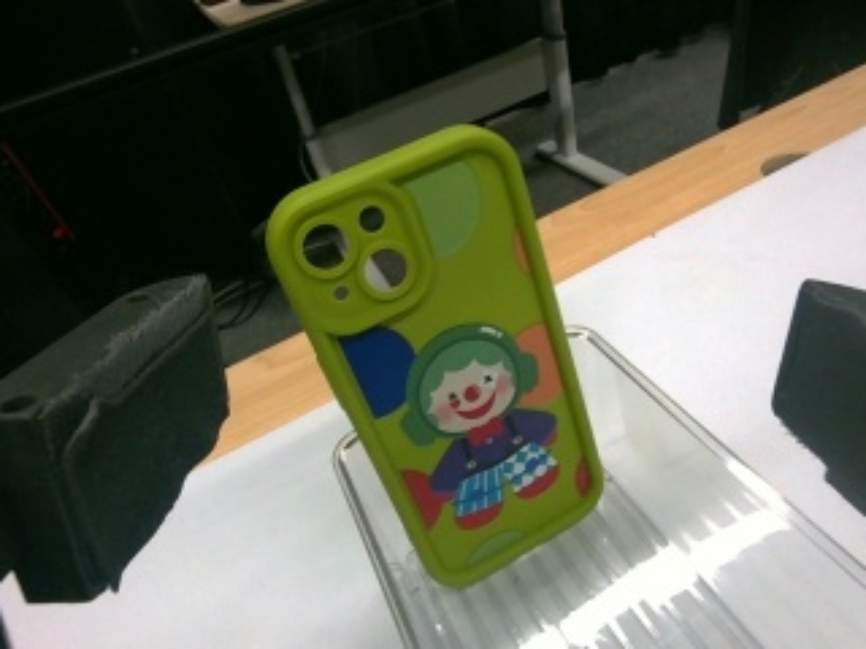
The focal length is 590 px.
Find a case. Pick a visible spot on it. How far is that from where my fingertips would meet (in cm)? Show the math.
Where the fingertips would meet: pixel (509, 335), depth ≈ 11.2 cm
Case: pixel (453, 352), depth ≈ 18.4 cm
Ahead = object depth − fingertip depth = 18.4 − 11.2 = 7.2 cm
Right of the fingertips ≈ -1.1 cm
Down from the fingertips ≈ 0.7 cm
Distance = √(ahead² + right² + down²) = √(7.2² + (-1.1)² + 0.7²) = 7.3 cm
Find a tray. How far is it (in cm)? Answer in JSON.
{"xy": [696, 542], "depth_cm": 21.6}
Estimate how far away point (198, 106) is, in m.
1.384
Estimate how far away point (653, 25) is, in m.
2.214
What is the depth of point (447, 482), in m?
0.199
